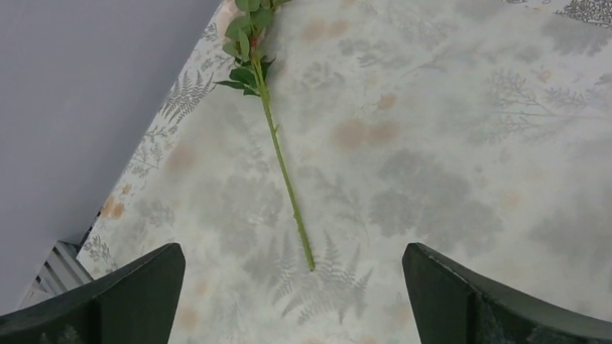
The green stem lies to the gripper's left.
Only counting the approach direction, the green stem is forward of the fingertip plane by 0.36 m.
